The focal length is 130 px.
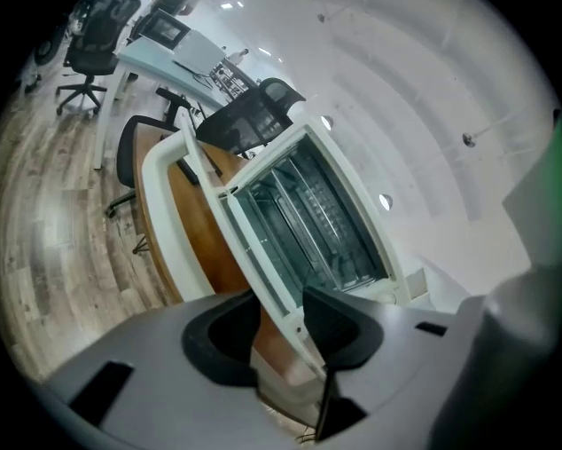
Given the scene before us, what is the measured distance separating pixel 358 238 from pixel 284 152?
9.30 inches

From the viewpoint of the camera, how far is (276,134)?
0.62 meters

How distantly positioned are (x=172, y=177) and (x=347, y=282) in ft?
1.40

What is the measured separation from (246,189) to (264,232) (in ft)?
0.40

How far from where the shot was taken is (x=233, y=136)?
67.6 cm

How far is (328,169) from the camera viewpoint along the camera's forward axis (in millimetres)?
228

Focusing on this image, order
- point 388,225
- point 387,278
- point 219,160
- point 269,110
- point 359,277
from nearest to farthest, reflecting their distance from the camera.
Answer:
point 387,278, point 359,277, point 219,160, point 269,110, point 388,225

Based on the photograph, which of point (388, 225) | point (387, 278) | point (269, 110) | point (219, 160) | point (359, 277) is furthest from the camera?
point (388, 225)

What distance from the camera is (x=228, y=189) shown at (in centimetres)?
29.2

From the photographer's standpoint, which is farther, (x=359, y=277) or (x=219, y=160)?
(x=219, y=160)

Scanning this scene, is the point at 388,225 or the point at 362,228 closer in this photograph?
the point at 362,228

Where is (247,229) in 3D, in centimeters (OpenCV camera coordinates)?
(-7.6, 1.0, 30.0)

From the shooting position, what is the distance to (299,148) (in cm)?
25.0

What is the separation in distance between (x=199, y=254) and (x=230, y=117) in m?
0.87

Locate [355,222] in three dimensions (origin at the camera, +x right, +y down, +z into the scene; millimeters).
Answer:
(151, -5, 254)

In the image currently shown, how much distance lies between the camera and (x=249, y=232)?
0.30 meters

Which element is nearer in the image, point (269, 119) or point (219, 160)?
point (219, 160)

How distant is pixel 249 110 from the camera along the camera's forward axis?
0.64 m

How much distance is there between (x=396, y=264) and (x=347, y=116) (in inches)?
219.16

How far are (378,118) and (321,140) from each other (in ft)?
14.70

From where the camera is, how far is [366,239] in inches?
9.13

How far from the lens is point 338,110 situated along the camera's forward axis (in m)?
3.68

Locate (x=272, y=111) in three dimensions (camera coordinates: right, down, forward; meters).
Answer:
(-0.047, -0.636, 0.614)
